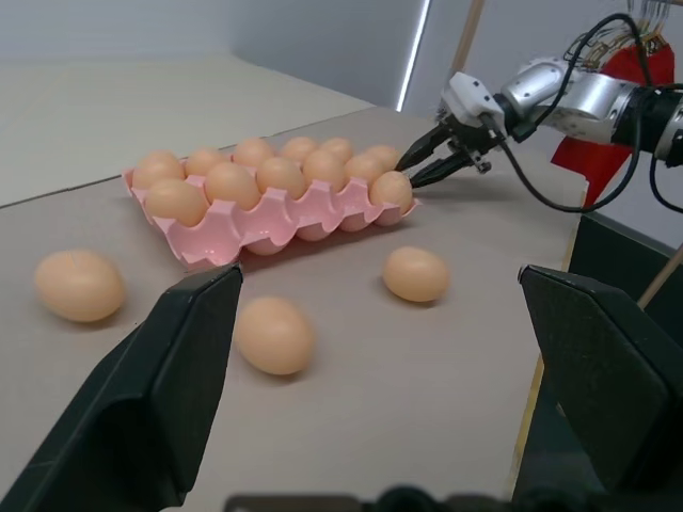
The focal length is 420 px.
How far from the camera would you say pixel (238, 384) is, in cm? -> 22.4 centimeters
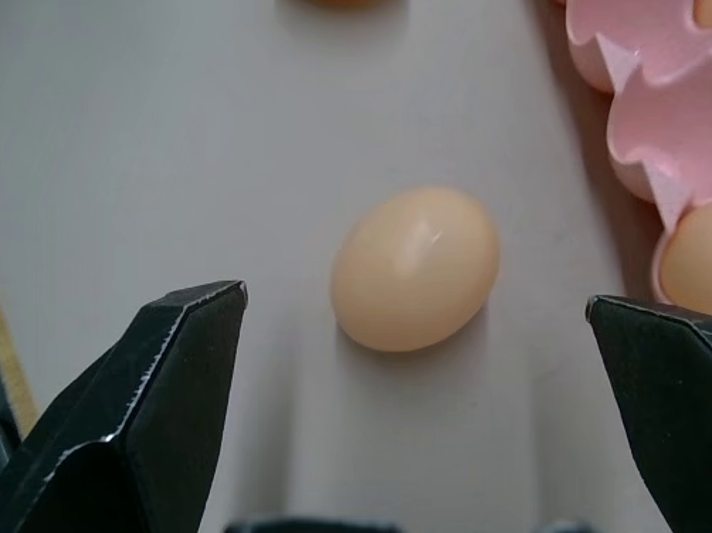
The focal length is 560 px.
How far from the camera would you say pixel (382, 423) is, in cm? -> 15.1 centimeters
